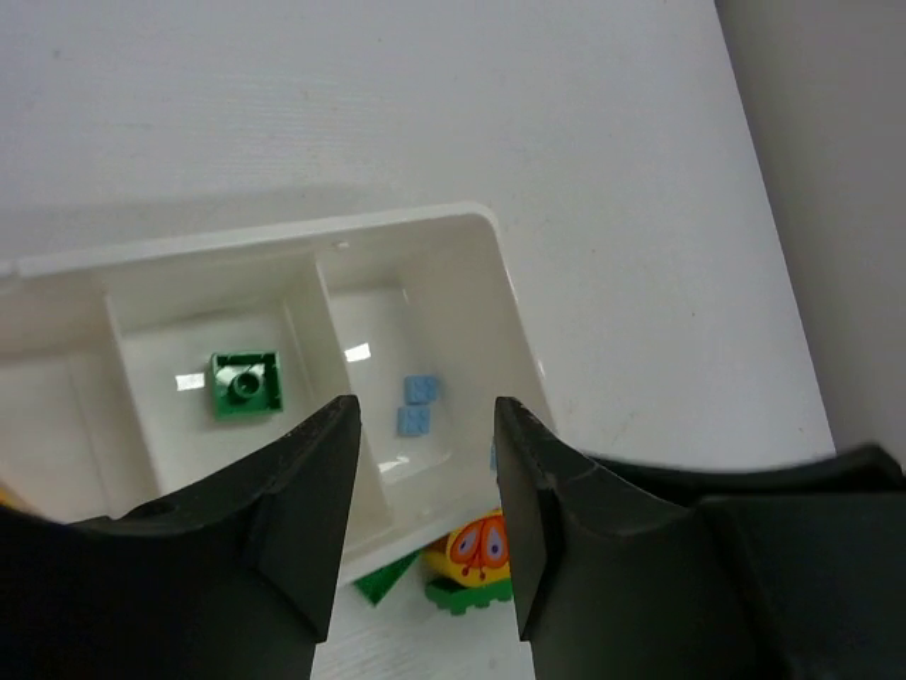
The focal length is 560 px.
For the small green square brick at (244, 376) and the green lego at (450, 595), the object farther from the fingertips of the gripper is the green lego.
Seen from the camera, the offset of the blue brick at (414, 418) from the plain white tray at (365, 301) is 0.030 m to the right, 0.070 m down and 0.008 m back.
